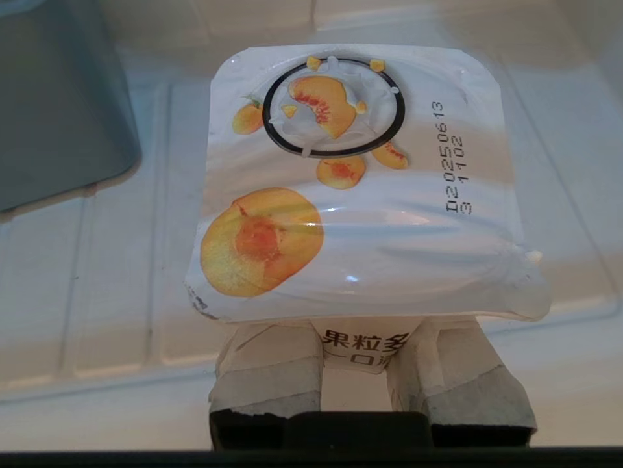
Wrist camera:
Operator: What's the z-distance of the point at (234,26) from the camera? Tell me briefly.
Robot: 36.1 centimeters, roughly.
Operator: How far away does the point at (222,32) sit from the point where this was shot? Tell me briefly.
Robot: Estimated at 35.6 centimeters.
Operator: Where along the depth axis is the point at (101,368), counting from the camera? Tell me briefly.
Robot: About 24.8 centimeters from the camera.
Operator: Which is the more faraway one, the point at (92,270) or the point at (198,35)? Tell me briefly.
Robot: The point at (198,35) sits farther back.
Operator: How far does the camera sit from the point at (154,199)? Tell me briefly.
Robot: 29.3 centimeters from the camera.
